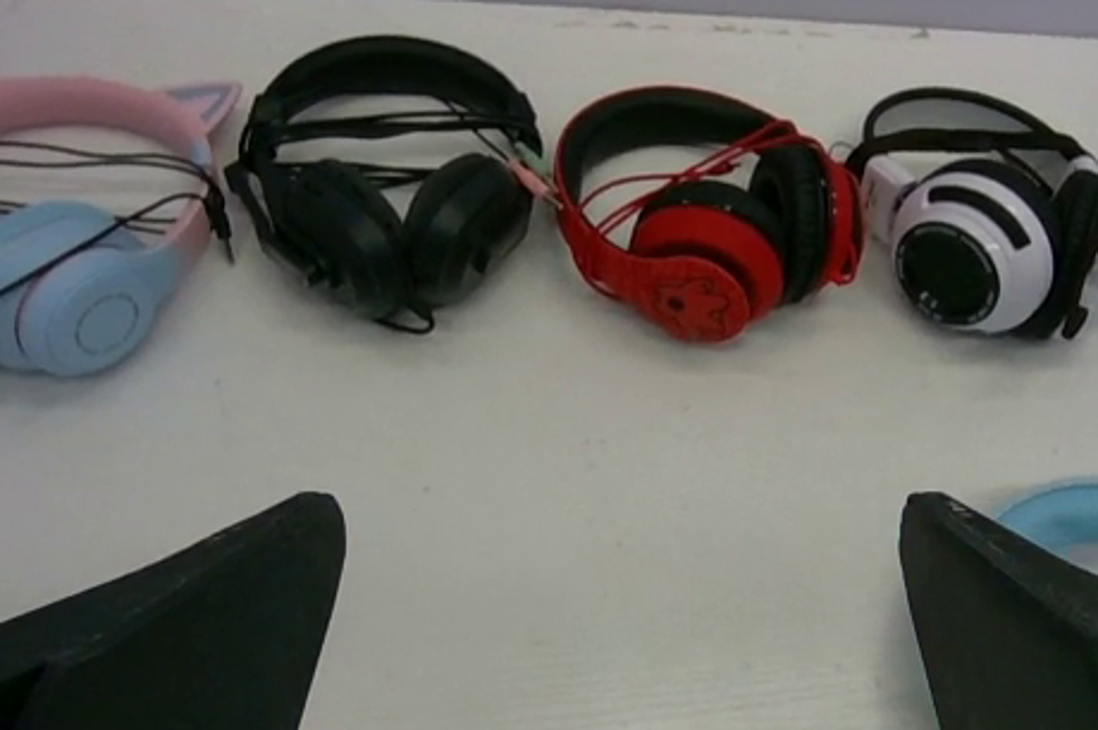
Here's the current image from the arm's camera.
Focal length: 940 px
Prompt: In the image, should the padded ear cup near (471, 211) move up or down to reach the blue headband?
Response: Down.

Prompt: the move from the padded ear cup near (471, 211) to the headphones near (1022, 239) in camera left/right, up/down, forward/back?
Response: 28.9 cm right; 1.1 cm down; 2.0 cm forward.

Prompt: Answer right or left: where is the padded ear cup relative to the blue headband in the photo?
Response: Left.

